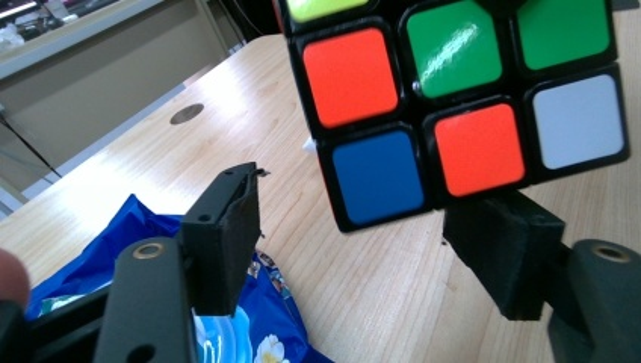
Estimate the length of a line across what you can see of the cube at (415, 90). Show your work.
Actual span ≈ 6.4 cm
Endpoints: (305, 118), (616, 40)
Apparent span = √((616 - 305)² + (118 - 40)²) = 321 px
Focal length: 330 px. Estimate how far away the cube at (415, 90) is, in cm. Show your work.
Depth = focal length × actual span / apparent span = 330 × 6.4 / 321 = 6.6 cm
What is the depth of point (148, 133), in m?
0.428
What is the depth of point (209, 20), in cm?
168.7
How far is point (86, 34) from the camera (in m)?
1.286
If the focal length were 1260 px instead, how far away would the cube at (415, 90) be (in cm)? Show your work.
Depth = focal length × actual span / apparent span = 1260 × 6.4 / 321 = 25.1 cm
